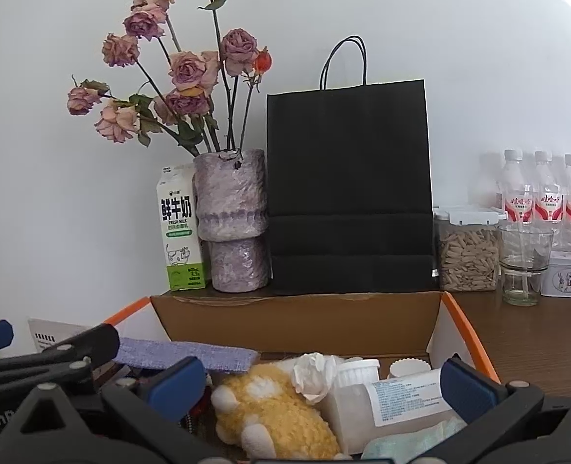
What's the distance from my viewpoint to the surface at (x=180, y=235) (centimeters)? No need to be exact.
65 centimeters or so.
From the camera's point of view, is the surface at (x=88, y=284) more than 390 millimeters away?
yes
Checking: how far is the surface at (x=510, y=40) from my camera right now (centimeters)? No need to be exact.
50 centimeters.
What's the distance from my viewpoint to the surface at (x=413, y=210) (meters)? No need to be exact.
About 0.50 meters from the camera.
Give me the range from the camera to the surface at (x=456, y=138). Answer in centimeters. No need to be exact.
Around 57 centimeters.
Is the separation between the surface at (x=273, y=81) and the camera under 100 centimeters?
yes
